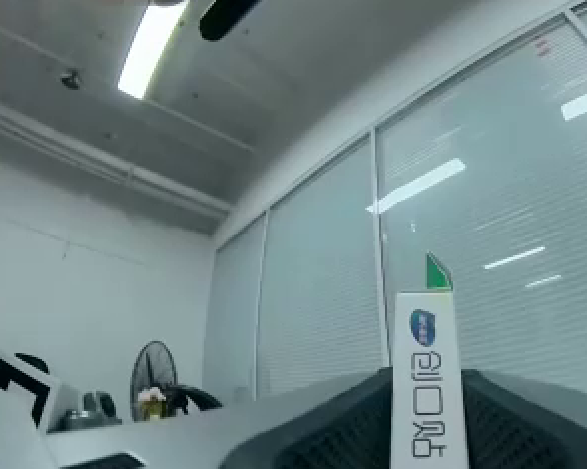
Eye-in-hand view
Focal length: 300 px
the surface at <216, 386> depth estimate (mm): 2659
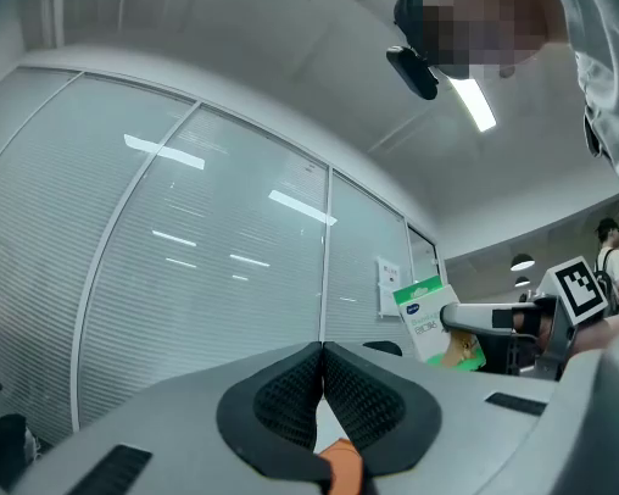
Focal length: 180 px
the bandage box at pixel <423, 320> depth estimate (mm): 184
